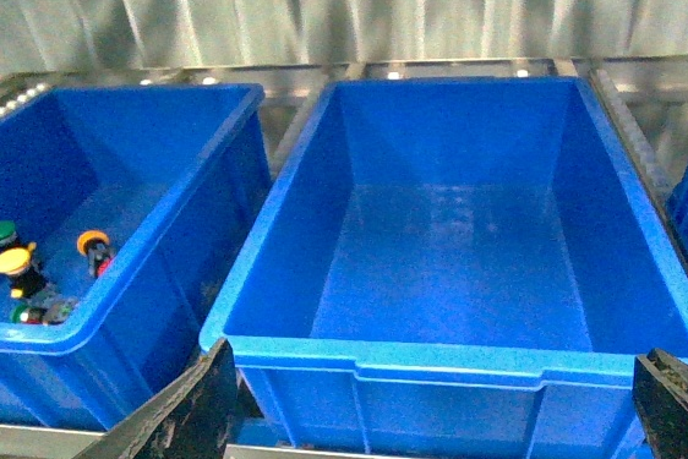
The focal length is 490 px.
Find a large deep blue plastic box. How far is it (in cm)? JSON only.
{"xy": [456, 274], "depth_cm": 62.1}
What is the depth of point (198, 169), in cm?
50.2
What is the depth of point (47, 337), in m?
0.35
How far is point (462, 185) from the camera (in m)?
0.78
